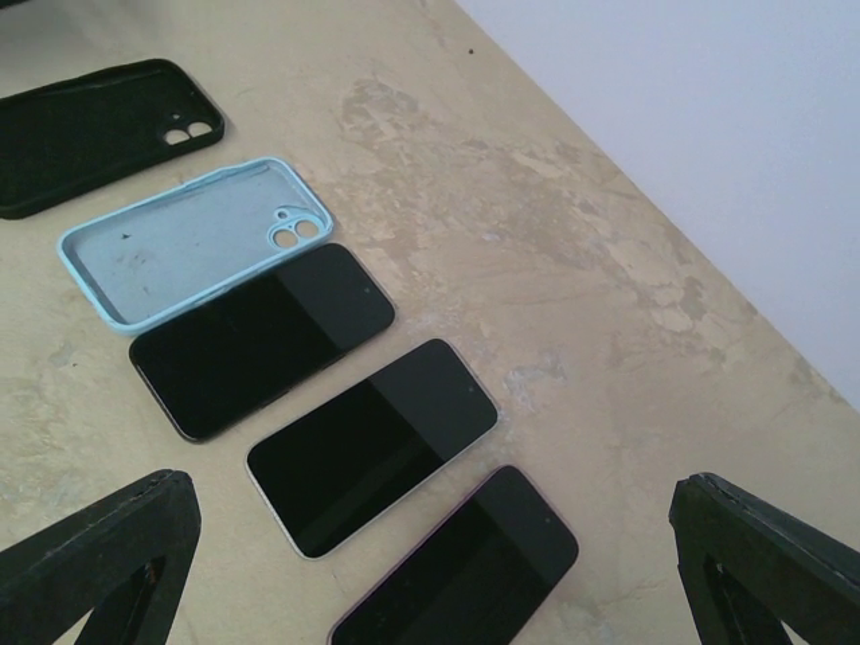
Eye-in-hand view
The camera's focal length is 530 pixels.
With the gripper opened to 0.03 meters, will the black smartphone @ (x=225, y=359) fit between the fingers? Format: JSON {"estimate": false}
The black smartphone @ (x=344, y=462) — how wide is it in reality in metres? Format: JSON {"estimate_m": 0.068}
